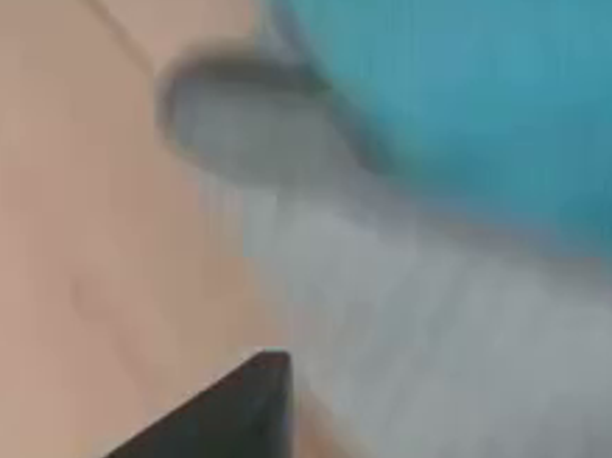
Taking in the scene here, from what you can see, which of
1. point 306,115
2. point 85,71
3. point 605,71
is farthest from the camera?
point 85,71

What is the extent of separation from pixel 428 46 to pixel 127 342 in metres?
0.10

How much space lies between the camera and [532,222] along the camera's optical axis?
7.08 inches

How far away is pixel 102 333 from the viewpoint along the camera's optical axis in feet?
0.72

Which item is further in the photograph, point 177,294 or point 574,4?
point 177,294

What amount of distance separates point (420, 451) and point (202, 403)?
0.344 ft

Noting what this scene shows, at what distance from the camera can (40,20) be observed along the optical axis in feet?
0.80

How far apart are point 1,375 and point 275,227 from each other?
3.20 inches

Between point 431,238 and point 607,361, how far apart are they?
1.72 inches

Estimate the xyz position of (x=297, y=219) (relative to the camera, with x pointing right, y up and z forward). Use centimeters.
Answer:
(-0.1, 0.2, 20.3)

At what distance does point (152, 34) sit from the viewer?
22.9cm

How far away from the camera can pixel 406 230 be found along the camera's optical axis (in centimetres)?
19.3

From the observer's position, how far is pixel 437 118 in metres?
0.18

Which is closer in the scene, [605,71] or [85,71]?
[605,71]

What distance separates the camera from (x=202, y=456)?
0.251ft

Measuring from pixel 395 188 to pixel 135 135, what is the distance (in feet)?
0.23

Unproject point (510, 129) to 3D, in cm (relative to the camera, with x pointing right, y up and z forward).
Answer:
(4.0, 1.9, 17.6)

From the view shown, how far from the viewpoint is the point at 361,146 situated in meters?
0.20

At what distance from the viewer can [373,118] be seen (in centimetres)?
18.8

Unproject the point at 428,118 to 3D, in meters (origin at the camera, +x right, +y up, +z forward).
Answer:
(0.025, 0.022, 0.182)

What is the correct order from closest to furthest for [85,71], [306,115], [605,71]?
[605,71] → [306,115] → [85,71]
